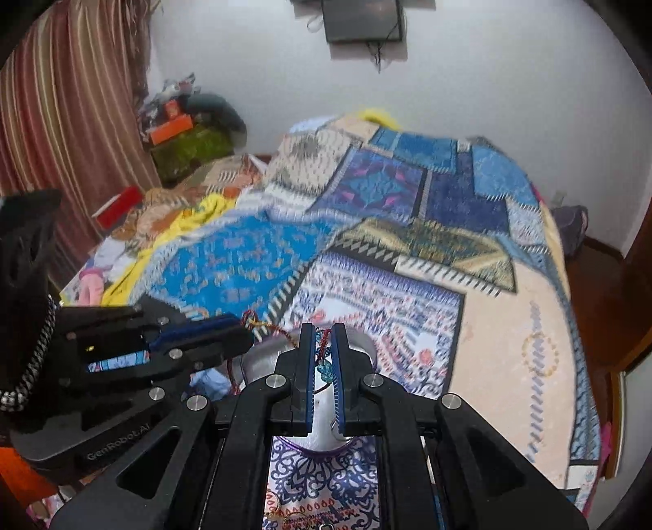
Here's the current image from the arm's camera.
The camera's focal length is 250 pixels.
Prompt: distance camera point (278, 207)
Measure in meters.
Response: Around 0.493m.

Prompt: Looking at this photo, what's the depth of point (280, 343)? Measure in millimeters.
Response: Around 188mm.

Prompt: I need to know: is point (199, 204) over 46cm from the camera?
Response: Yes.

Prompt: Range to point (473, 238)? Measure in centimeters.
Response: Around 34.0cm.

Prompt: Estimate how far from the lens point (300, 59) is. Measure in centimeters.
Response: Around 107.1cm.

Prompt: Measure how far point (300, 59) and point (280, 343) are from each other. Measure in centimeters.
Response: Around 154.2cm.

